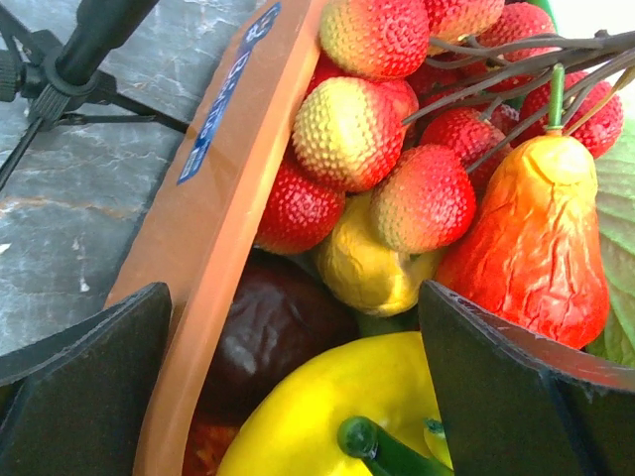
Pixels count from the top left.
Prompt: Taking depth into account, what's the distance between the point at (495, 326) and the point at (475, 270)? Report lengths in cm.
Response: Close to 4.3cm.

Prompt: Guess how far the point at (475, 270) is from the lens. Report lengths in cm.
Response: 14.3cm from the camera.

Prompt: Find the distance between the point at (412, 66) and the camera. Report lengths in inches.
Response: Looks like 6.1in.

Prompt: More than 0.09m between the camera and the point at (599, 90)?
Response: yes

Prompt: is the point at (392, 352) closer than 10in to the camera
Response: yes

